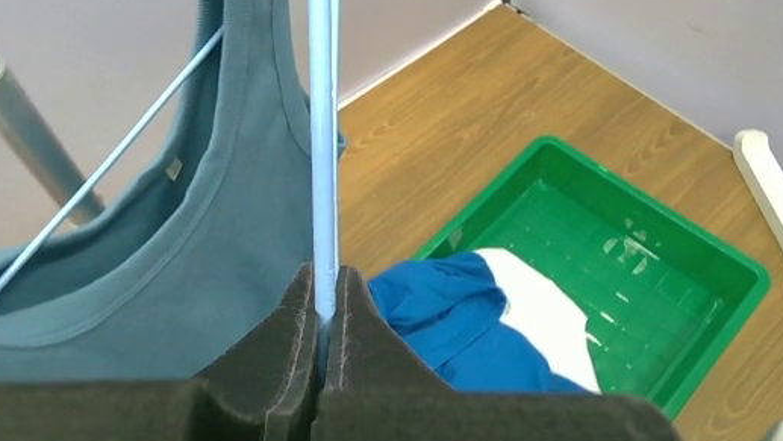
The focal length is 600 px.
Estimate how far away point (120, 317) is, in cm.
29.7
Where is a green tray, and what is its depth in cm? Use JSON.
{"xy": [665, 294], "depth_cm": 57.2}
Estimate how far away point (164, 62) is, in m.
0.56
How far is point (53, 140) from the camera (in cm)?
31.2
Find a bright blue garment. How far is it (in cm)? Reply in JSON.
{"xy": [442, 303], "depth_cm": 54.2}
